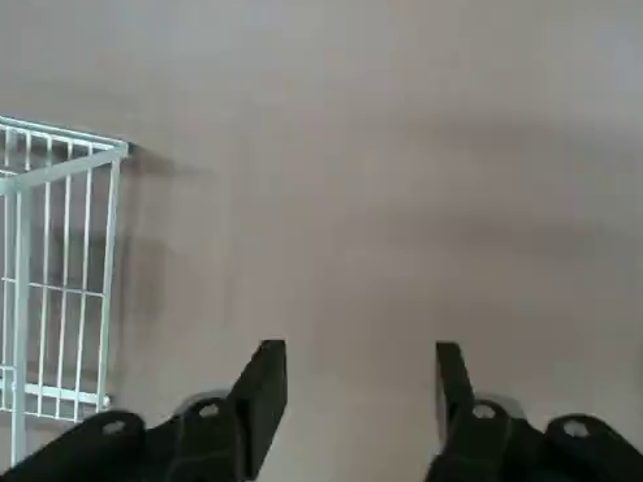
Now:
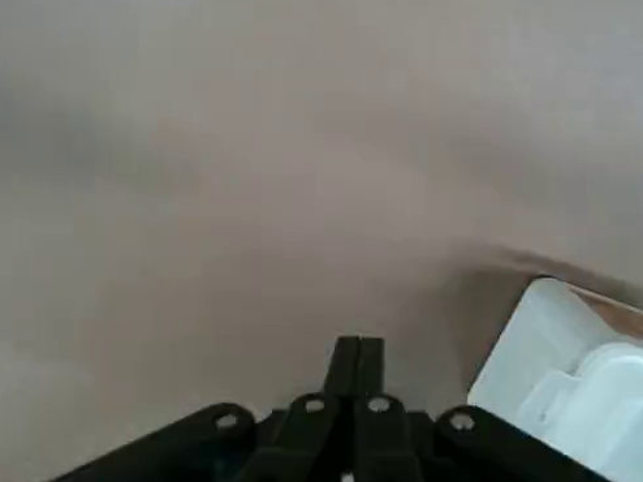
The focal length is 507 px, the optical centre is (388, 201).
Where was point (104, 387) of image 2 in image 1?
hidden
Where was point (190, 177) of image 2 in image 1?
[521, 253]
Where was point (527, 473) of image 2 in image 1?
on the gripper
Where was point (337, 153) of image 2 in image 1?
[610, 221]
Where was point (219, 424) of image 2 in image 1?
on the gripper
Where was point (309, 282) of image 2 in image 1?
[598, 307]
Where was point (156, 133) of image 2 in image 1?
[501, 230]
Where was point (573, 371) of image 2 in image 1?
out of view
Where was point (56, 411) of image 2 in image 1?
hidden
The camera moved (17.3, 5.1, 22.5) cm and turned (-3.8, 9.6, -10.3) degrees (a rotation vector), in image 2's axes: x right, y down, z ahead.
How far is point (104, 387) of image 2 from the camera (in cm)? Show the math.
Match in image 1: hidden, so can't triangulate
Depth by eye ≈ 37.6 cm
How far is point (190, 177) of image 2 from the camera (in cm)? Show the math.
Match in image 1: (521, 253)
Lens distortion: small
Corrected for the turn = (521, 253) rotated by (3.8, -9.6, 10.3) degrees = (425, 233)
Shift in x = 425 − 190 = 235 px
Pixels from centre = 425 − 388 = 37 px
Depth = (focal length × move right − pixels from centre × move ahead) / shift = (507 × 17.3 − 37 × 22.5) / 235 = (8771.1 − 832.5) / 235 = 7938.6 / 235 = 33.8 cm
